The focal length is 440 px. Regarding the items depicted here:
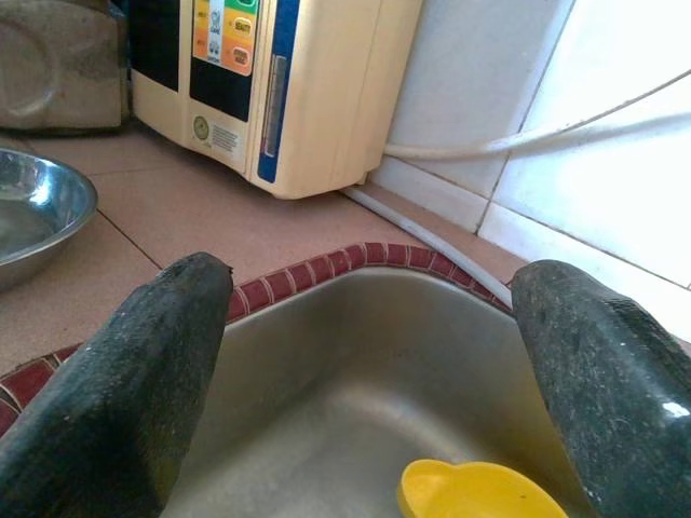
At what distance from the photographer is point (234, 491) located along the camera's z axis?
0.972ft

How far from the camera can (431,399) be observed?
358mm

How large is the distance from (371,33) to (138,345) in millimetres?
316

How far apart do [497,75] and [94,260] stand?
342 mm

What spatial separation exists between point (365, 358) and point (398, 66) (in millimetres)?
260

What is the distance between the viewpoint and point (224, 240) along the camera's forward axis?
304mm

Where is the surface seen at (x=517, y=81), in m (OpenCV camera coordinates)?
(0.147, -0.145, 0.362)

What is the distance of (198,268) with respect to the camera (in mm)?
85

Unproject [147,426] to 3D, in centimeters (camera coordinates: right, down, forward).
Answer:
(-2.8, 2.5, 6.1)

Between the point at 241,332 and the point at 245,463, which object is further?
the point at 245,463

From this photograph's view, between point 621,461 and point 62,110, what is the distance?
450 millimetres

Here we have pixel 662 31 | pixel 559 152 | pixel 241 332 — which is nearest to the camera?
pixel 241 332

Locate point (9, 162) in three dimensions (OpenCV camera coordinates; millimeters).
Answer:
(-214, -57, 273)

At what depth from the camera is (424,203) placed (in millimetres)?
439

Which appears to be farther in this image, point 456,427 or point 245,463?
point 456,427

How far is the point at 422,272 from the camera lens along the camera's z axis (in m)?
0.35

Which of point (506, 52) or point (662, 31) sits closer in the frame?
point (662, 31)

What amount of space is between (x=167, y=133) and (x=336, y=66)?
0.582ft

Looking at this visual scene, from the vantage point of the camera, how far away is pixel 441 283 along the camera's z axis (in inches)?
13.37

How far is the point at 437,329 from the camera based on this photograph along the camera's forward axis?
0.35 metres

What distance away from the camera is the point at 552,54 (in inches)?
13.49

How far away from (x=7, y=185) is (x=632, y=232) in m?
0.45

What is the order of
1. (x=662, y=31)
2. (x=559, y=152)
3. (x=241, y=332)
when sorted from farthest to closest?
(x=559, y=152) → (x=662, y=31) → (x=241, y=332)
